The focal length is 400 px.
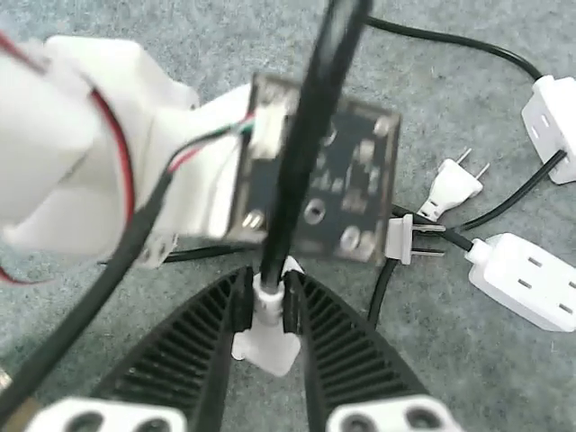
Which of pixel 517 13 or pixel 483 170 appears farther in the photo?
pixel 517 13

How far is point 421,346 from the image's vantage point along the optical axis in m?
0.204

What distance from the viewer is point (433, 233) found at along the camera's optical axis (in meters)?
0.212

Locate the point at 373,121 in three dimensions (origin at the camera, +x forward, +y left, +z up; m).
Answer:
(0.096, -0.018, 0.022)

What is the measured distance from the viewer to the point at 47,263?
0.209 meters

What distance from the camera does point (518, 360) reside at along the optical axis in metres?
0.203

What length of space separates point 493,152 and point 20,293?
0.262 meters

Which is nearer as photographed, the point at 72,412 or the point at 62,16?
the point at 72,412

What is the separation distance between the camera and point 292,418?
0.641ft

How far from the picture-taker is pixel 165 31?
0.245m

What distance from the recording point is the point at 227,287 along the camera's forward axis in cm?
11.5

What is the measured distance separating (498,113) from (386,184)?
17.5cm

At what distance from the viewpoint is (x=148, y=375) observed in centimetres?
8.3

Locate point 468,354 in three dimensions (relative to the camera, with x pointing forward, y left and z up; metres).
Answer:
(0.203, -0.085, -0.069)

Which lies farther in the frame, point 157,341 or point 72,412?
point 157,341

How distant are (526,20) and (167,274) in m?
0.259

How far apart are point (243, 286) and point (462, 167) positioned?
0.532 feet

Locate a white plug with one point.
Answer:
(265, 346)
